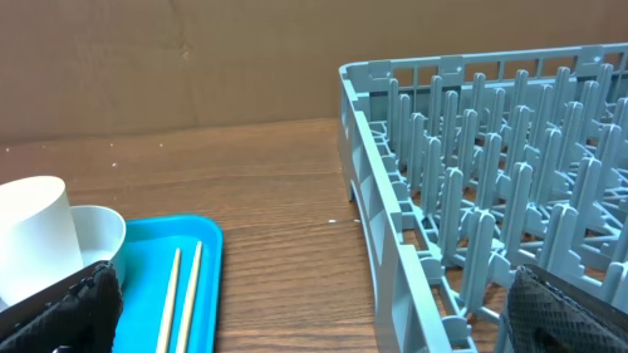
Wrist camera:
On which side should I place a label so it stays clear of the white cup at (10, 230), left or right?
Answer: Right.
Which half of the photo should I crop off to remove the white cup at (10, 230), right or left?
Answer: Left.
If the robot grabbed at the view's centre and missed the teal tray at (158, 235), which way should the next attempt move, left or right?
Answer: Left.
